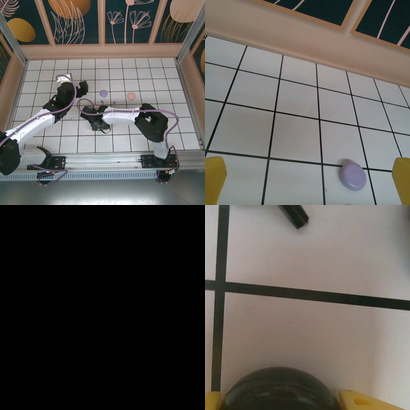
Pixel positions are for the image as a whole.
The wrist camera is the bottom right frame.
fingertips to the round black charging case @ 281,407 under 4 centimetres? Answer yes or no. Yes.
